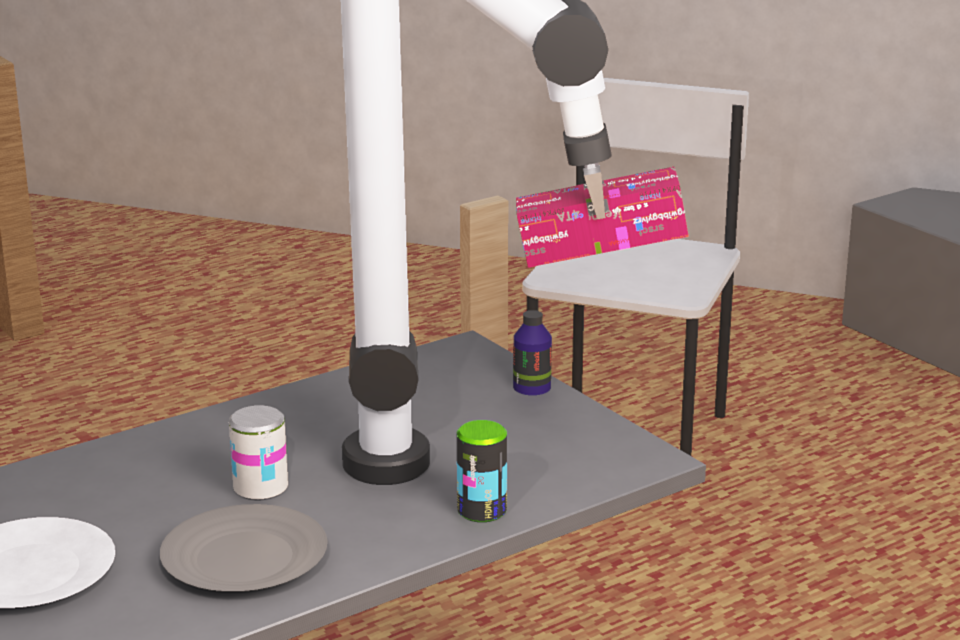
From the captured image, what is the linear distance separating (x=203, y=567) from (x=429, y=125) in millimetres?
3296

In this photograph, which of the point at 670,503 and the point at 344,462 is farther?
the point at 670,503

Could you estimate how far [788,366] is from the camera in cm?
463.8

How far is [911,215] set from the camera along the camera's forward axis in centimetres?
465.2

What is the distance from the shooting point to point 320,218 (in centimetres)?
557.8

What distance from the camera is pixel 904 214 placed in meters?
4.660

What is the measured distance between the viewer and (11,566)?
2.156m

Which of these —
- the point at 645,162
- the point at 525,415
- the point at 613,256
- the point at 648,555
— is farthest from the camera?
the point at 645,162

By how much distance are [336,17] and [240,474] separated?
3192 mm

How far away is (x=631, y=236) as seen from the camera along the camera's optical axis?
2.249m

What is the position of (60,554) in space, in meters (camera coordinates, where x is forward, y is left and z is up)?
(2.182, 0.534, -0.298)

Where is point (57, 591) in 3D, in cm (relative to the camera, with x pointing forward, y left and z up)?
(209.1, 51.5, -33.1)

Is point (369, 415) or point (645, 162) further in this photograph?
point (645, 162)

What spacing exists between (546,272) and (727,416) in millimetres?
677

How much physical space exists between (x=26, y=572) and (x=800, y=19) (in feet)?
10.623

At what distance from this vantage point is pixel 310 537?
2.200 meters

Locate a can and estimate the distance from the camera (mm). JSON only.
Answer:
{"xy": [258, 452], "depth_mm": 2282}

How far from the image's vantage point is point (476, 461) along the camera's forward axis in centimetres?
221.9
